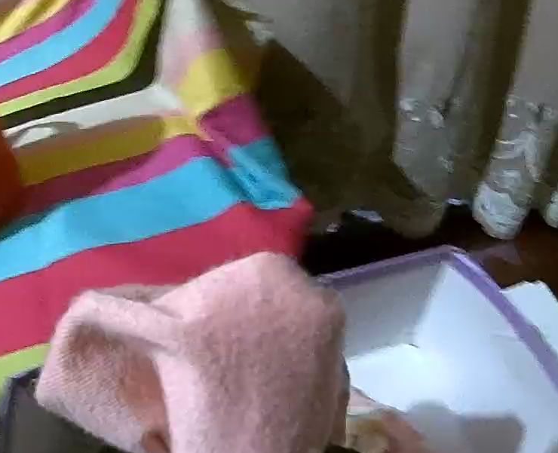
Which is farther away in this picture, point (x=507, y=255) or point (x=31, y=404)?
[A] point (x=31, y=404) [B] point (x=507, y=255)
[B] point (x=507, y=255)
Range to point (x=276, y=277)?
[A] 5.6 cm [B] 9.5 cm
[B] 9.5 cm
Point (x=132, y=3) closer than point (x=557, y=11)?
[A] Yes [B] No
[A] Yes
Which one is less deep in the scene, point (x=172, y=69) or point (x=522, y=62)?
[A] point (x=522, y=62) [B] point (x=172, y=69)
[B] point (x=172, y=69)
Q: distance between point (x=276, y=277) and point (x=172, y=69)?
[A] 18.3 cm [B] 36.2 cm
[B] 36.2 cm
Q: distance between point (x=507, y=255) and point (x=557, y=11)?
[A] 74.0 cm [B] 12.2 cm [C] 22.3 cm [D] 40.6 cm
[A] 74.0 cm
